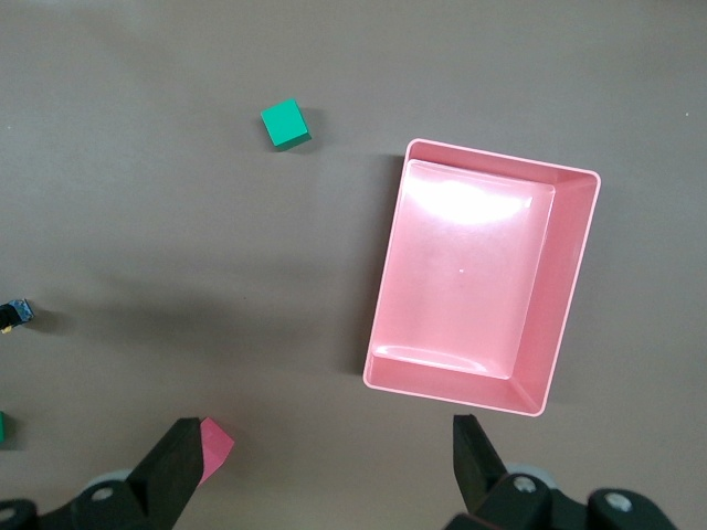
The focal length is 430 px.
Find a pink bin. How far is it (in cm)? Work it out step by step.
Location: (489, 232)
Endpoints: (385, 260), (572, 297)
Span in pixels = √((572 - 385)² + (297 - 260)²) = 191 px
Actual span ≈ 25.5 cm
Distance from the camera = focal length · actual span / span in pixels = 430 · 25.5 / 191 = 57.4 cm
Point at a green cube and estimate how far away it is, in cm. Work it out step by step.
Location: (285, 124)
Endpoints: (277, 105), (294, 144)
Span in pixels = √((294 - 277)² + (144 - 105)²) = 43 px
Actual span ≈ 5.4 cm
Distance from the camera = focal length · actual span / span in pixels = 430 · 5.4 / 43 = 54.0 cm
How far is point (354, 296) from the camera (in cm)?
64.6
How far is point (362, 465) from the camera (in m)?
0.68
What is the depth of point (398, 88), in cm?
60.3
